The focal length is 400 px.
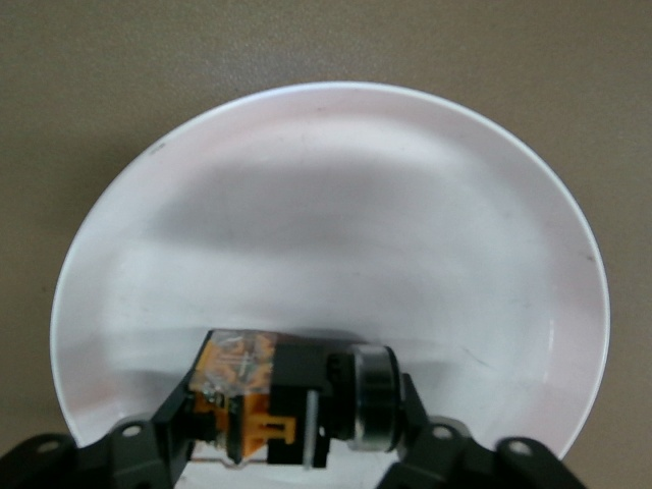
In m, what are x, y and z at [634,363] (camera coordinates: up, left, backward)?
(-0.049, -0.127, -0.162)

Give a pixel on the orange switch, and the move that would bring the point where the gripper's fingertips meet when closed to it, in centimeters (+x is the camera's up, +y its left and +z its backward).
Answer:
[275,393], offset (1.6, 0.5, 4.9)

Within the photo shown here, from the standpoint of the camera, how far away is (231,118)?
0.370 ft

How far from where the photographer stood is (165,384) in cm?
14.7

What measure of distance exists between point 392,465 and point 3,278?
0.141 m

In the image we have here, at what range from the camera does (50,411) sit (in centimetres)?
15.0

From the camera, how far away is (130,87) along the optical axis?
12.2 centimetres

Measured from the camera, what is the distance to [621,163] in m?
0.139

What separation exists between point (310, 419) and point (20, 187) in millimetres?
119

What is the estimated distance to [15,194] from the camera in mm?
128

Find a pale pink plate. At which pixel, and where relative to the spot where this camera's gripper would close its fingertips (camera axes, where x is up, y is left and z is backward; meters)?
(336, 204), offset (0.074, -0.013, 0.032)

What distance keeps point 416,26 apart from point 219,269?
10.1 centimetres

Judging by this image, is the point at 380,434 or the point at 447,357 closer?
the point at 380,434

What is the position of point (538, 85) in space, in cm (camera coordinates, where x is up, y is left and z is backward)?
(5.3, -7.0, -13.0)

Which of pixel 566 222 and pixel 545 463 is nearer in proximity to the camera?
pixel 545 463

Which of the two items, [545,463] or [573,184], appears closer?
[545,463]

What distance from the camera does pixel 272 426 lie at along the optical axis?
117 millimetres

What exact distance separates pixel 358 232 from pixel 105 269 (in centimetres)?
8.5

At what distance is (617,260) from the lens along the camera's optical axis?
14.9 centimetres
